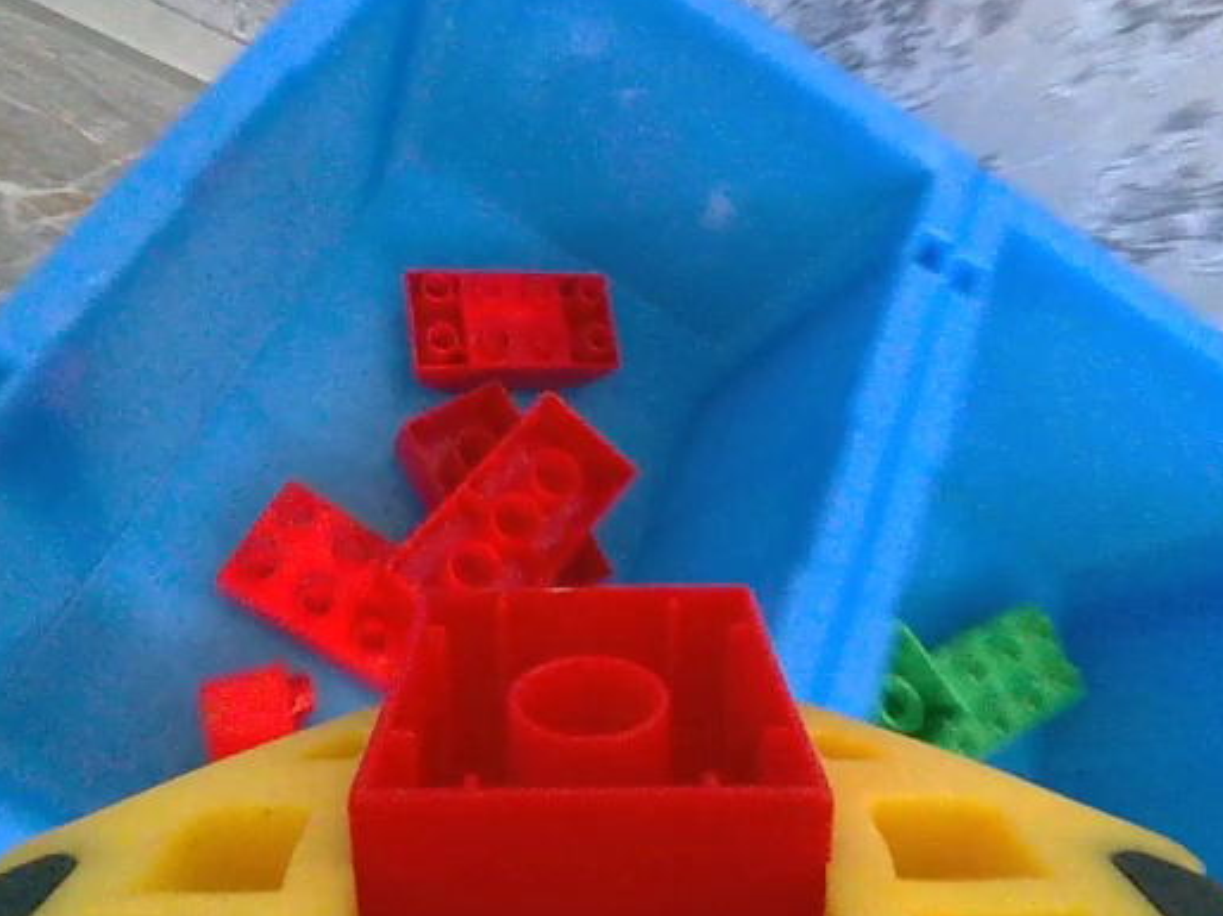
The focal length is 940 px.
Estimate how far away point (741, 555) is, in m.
0.21
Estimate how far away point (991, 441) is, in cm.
29.3
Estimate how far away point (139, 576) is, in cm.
23.7
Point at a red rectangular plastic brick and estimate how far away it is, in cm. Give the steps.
Location: (519, 515)
Edges: (467, 474), (564, 565)
Apparent size = √((564 - 467)² + (565 - 474)²) = 133 px
Physical size ≈ 3.4 cm
Distance = focal length · physical size / apparent size = 940 · 3.4 / 133 = 24.0 cm
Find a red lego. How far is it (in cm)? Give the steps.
Location: (588, 798)
Edges: (355, 782), (826, 782)
Apparent size = 826 - 355 = 471 px
Physical size ≈ 3.0 cm
Distance = focal length · physical size / apparent size = 940 · 3.0 / 471 = 6.0 cm
